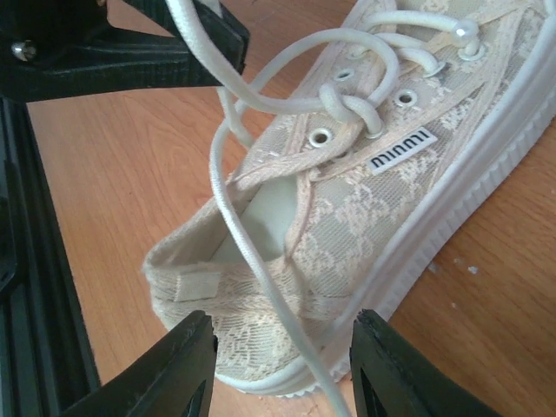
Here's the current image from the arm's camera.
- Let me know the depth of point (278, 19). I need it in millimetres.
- About 263 millimetres
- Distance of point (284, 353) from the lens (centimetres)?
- About 12.0 centimetres
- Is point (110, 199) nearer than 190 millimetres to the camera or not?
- No
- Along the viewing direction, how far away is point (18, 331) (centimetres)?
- About 28.3 centimetres
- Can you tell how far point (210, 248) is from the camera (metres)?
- About 0.139 metres
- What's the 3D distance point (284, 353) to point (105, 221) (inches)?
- About 8.6 inches
